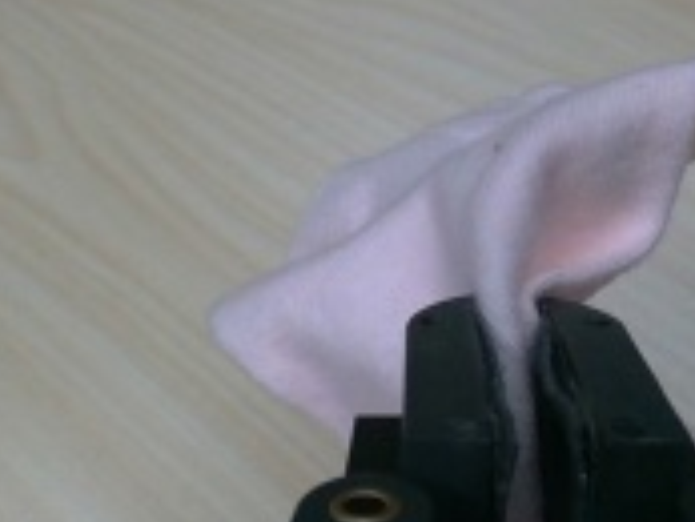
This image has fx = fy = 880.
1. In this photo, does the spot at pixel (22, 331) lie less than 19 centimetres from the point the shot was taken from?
No
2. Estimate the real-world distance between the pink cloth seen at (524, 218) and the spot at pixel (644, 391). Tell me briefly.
approx 2.8 centimetres
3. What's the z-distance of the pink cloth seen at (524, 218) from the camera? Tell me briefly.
10.1 centimetres, roughly.
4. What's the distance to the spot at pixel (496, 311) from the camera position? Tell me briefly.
The spot at pixel (496, 311) sits about 9.9 centimetres away.
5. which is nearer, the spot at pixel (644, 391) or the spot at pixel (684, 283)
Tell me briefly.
Looks like the spot at pixel (644, 391).
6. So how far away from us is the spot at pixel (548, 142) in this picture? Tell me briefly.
The camera is 10.2 centimetres from the spot at pixel (548, 142).
